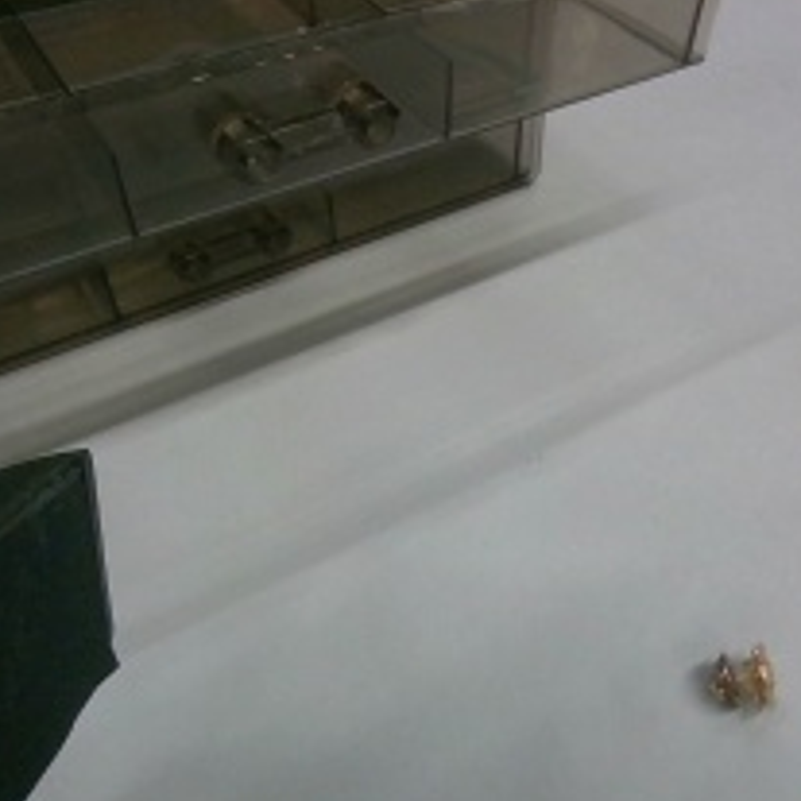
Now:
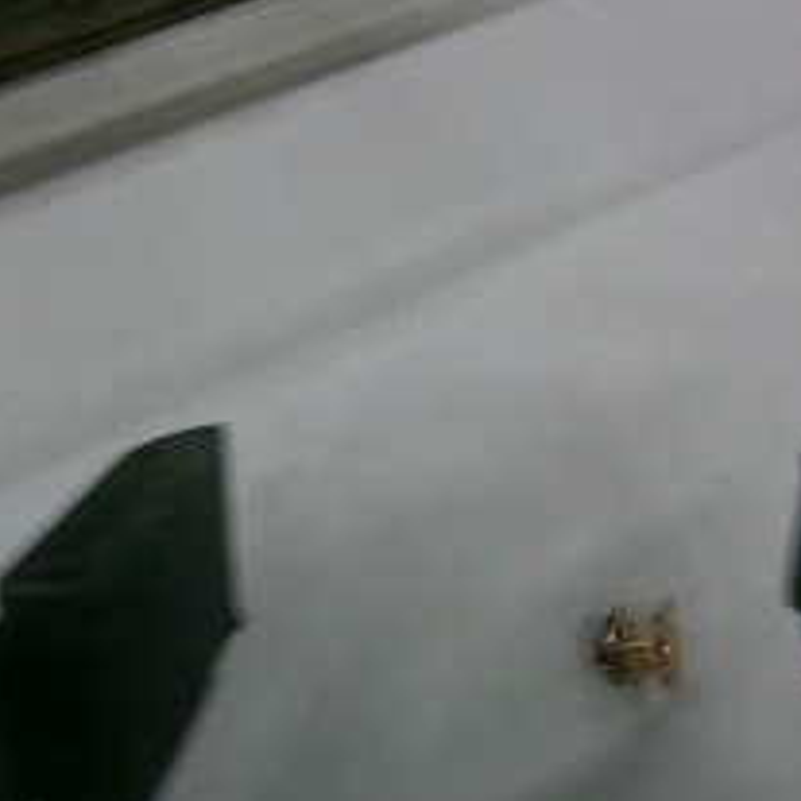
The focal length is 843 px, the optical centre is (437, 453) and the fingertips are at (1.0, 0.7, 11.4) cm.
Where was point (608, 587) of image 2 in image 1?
[711, 642]
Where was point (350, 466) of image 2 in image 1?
[514, 565]
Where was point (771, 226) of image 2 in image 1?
[785, 396]
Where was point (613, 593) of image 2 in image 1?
[715, 646]
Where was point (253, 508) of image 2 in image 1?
[443, 599]
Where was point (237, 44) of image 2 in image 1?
[379, 269]
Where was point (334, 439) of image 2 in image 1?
[499, 547]
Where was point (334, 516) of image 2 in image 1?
[508, 600]
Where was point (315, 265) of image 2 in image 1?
[464, 427]
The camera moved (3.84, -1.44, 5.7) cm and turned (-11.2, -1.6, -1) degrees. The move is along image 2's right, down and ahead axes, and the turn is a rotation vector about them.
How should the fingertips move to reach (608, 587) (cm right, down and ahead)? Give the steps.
Match in image 1: (711, 642)
Lens distortion: small
Without the rotation = (711, 642) rotated by (11.2, 1.6, 1) degrees = (728, 480)
Disparity in x = 728 − 608 = 120 px
Pixels from centre = 728 − 437 = 291 px
Depth = (focal length × move right − pixels from centre × move ahead) / disparity = (843 × 3.84 − 291 × 5.7) / 120 = (3237.12 − 1658.7) / 120 = 1578.42 / 120 = 13.2 cm
Right of the camera = (x − centre x) × depth / focal length = (608 − 437) × 13.2 / 843 = 2.7 cm
Down from the camera = (y − centre y) × depth / focal length = (587 − 453) × 13.2 / 843 = 2.1 cm
Offset = (right, down, depth) − fingertips = (2.7, 2.1, 13.2) − (1.0, 0.7, 11.4) = (1.7, 1.4, 1.8) cm
Between the fingers? no
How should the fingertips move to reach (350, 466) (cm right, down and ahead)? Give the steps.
Match in image 1: (514, 565)
Lens distortion: small
Without the rotation = (514, 565) rotated by (11.2, 1.6, 1) degrees = (537, 401)
Disparity in x = 537 − 350 = 187 px
Pixels from centre = 537 − 437 = 100 px
Depth = (focal length × move right − pixels from centre × move ahead) / disparity = (843 × 3.84 − 100 × 5.7) / 187 = (3237.12 − 570) / 187 = 2667.12 / 187 = 14.3 cm
Right of the camera = (x − centre x) × depth / focal length = (350 − 437) × 14.3 / 843 = -1.5 cm
Down from the camera = (y − centre y) × depth / focal length = (466 − 453) × 14.3 / 843 = 0.2 cm
Offset = (right, down, depth) − fingertips = (-1.5, 0.2, 14.3) − (1.0, 0.7, 11.4) = (-2.5, -0.5, 2.9) cm
Between the fingers? no
